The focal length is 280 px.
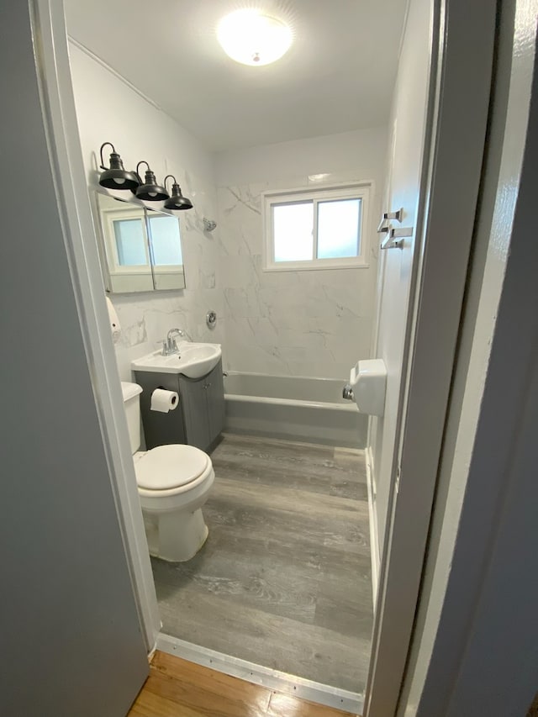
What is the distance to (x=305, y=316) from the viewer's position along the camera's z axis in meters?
2.93

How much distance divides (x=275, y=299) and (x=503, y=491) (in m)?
2.72

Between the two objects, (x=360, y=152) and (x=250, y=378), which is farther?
(x=250, y=378)

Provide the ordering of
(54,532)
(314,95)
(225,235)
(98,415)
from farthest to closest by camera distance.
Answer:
1. (225,235)
2. (314,95)
3. (98,415)
4. (54,532)

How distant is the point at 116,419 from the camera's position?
34.9 inches

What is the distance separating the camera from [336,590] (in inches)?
51.8

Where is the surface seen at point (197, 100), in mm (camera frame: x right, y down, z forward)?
(-490, -1782, 1940)

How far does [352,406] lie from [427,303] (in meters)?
1.99

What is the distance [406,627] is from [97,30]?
2.67 meters

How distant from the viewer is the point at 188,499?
4.36 feet

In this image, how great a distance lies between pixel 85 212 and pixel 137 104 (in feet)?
5.63

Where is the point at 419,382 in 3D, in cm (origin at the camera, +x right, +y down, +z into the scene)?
(29, 5, 55)

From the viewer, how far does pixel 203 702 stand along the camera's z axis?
3.18 ft

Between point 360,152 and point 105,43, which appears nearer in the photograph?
point 105,43

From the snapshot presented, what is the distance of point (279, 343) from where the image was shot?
3062mm

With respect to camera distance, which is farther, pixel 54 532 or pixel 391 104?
pixel 391 104

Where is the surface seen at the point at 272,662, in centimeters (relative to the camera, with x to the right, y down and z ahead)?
(1, 116, 107)

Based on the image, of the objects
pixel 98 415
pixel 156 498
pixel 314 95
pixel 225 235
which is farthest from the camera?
pixel 225 235

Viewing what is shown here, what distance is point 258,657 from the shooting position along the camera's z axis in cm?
109

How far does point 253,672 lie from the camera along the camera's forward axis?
104 cm

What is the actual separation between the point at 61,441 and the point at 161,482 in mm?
757

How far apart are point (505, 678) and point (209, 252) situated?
3001 millimetres

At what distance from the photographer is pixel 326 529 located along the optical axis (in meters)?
1.64
